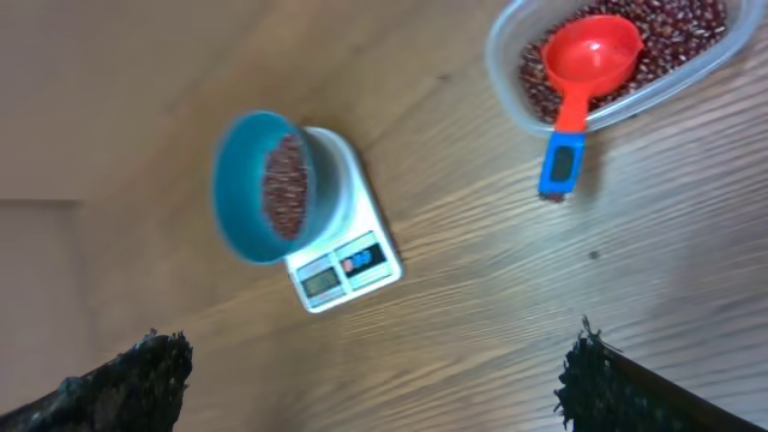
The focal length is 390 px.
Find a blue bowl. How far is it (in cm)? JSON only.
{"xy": [255, 136], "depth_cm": 46.8}
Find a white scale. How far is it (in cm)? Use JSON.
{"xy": [345, 264], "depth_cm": 47.1}
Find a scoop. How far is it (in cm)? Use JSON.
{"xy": [593, 48], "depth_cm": 30.6}
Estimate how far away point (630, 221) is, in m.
0.327
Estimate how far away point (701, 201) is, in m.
0.300
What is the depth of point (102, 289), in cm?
88.1
